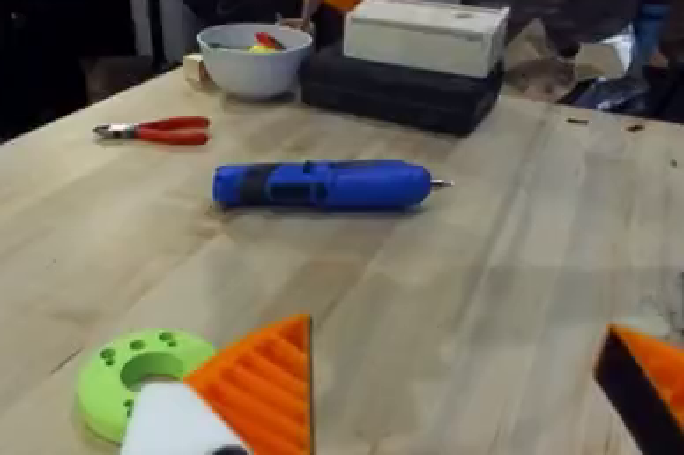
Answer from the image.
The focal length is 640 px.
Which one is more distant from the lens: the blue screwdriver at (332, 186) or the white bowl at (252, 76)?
the white bowl
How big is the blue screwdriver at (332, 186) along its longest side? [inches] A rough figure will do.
about 9 inches
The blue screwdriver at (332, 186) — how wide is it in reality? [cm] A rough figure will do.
about 4 centimetres
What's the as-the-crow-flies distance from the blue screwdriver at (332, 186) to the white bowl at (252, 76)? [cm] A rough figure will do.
about 31 centimetres
